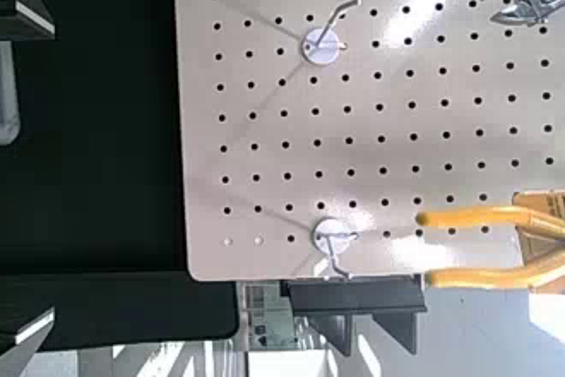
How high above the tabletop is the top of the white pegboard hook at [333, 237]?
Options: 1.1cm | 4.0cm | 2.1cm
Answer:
4.0cm
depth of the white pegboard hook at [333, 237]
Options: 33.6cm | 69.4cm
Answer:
33.6cm
